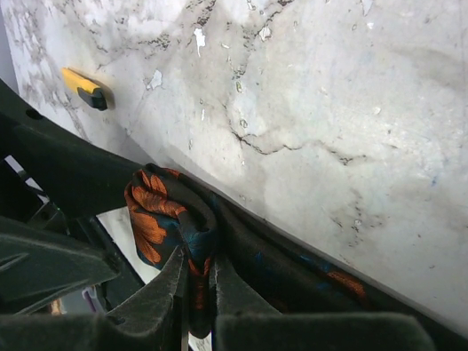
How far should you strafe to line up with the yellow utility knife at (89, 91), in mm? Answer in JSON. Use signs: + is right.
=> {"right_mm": -75}
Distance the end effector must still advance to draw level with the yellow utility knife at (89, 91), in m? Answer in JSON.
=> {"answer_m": 0.113}
